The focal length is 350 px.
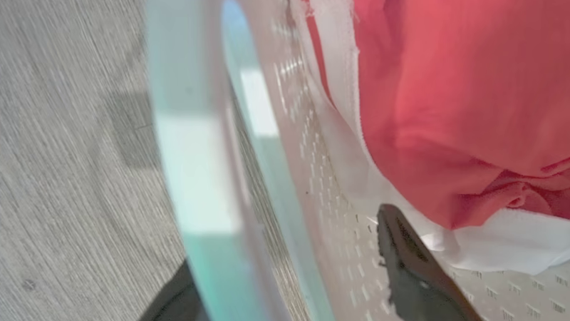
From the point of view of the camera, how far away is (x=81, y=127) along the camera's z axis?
0.233 m

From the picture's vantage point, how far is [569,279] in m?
0.149

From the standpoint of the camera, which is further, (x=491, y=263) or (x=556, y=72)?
(x=491, y=263)

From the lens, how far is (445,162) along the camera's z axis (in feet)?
0.462

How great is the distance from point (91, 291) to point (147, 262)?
2.07 inches

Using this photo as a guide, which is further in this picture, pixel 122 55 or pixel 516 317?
pixel 122 55

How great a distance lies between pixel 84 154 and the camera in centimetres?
23.9

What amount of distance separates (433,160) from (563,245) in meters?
0.081

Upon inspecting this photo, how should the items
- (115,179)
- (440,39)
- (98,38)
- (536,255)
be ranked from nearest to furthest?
(440,39)
(536,255)
(98,38)
(115,179)

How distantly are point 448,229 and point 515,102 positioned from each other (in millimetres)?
59

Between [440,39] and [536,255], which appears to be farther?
[536,255]

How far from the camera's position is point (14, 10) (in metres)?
0.213

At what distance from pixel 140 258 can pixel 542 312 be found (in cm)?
24.9

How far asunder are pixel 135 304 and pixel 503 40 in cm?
29.2

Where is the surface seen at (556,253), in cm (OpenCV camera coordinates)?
(12.9, 4.4, 15.1)

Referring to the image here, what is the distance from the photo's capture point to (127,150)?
0.237 metres

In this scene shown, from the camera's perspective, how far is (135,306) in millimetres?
275

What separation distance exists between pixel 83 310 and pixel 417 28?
0.304 meters

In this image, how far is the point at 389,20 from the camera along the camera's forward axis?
0.127 metres

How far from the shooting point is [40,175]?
0.804 ft

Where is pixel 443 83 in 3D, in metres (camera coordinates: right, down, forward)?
(0.061, -0.030, 0.130)

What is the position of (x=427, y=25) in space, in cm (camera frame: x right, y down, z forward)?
(5.2, -5.0, 12.5)

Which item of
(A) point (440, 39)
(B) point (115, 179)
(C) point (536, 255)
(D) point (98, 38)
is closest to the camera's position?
(A) point (440, 39)
